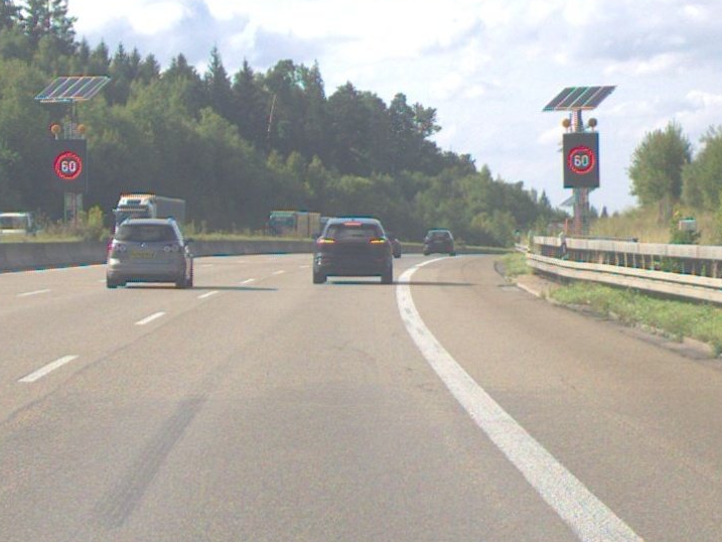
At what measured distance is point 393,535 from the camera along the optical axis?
1662cm

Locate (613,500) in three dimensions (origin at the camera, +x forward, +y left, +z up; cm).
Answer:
(1858, -136, -123)

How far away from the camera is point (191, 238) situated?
74.4 metres

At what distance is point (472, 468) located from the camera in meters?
21.0

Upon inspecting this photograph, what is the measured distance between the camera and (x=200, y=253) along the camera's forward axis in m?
74.6

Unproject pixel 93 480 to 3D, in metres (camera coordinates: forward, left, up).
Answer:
(19.72, 1.53, -1.19)

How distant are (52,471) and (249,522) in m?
3.35

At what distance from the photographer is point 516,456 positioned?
21968mm

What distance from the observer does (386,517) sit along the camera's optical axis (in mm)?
17566

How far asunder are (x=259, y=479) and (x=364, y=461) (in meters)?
1.71

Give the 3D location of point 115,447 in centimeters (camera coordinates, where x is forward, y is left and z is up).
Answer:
(2279, 163, -116)

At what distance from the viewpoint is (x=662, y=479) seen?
2010cm

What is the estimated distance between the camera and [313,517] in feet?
57.3

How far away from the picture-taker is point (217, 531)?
16705 mm
